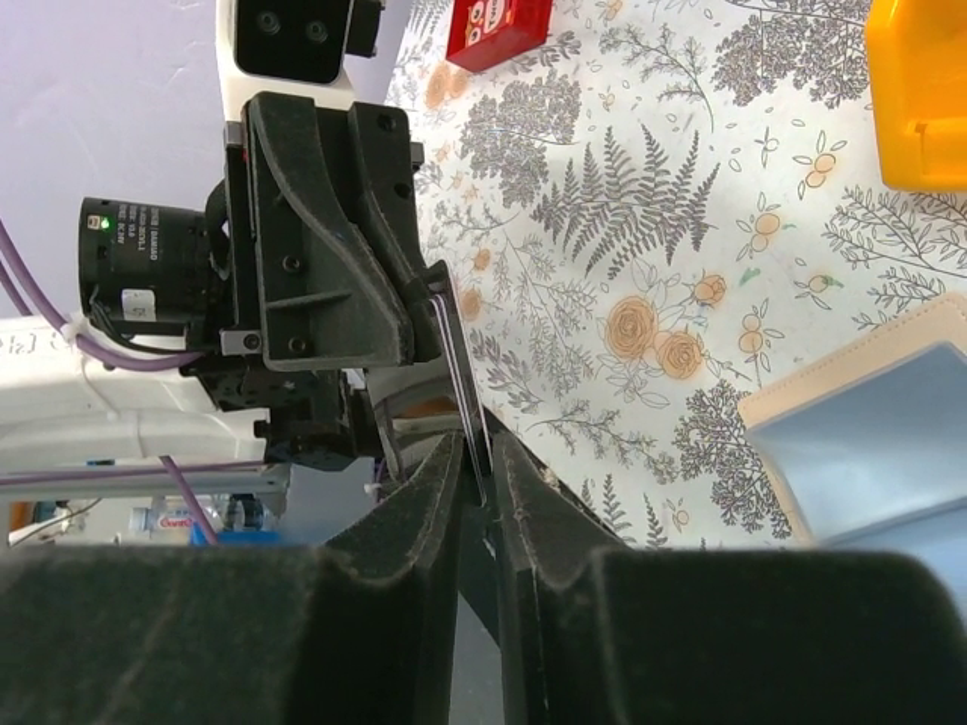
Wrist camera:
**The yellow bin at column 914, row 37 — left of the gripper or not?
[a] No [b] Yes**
a

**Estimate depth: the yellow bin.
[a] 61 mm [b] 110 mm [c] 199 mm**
c

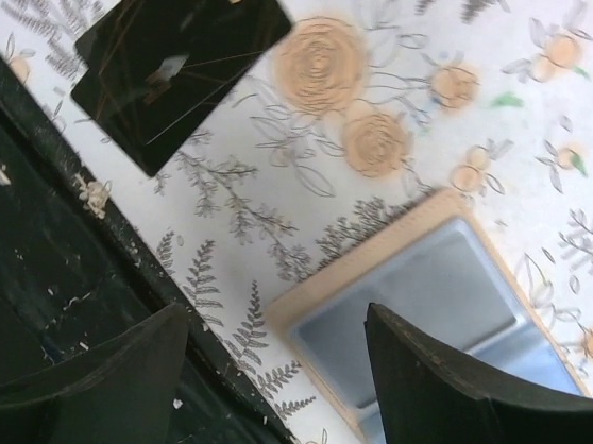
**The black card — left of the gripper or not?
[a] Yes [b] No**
a

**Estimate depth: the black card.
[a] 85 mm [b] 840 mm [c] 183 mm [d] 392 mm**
c

